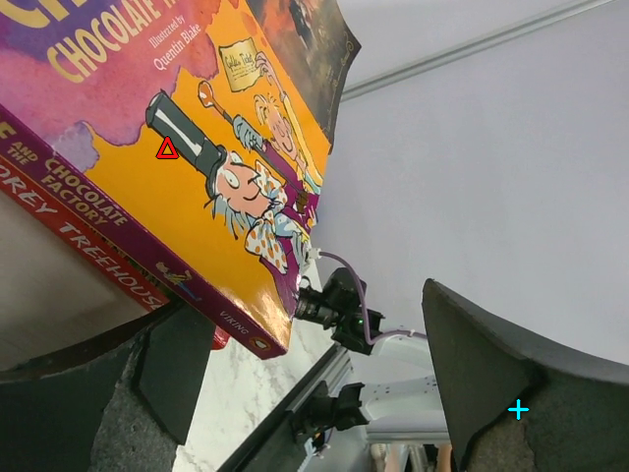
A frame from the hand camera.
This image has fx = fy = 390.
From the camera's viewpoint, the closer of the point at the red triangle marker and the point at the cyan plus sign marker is the point at the cyan plus sign marker.
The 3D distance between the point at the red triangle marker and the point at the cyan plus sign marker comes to 11.4 cm.
